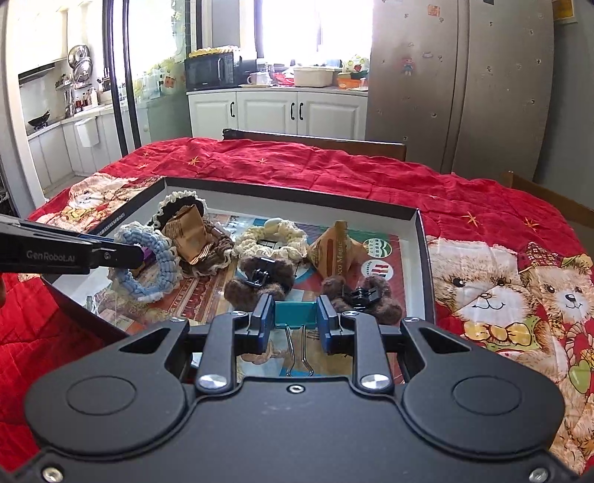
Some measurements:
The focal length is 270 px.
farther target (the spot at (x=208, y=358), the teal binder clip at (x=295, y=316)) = The teal binder clip at (x=295, y=316)
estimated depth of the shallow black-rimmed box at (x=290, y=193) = 30.3 cm
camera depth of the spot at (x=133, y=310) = 19.7 cm
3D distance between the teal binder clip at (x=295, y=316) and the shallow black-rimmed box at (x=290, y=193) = 19.3 cm
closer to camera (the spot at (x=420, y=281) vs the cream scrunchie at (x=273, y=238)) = The spot at (x=420, y=281)
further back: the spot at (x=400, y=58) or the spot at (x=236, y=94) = The spot at (x=236, y=94)
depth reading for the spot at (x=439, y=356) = 6.1 cm
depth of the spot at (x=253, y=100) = 168.8 cm
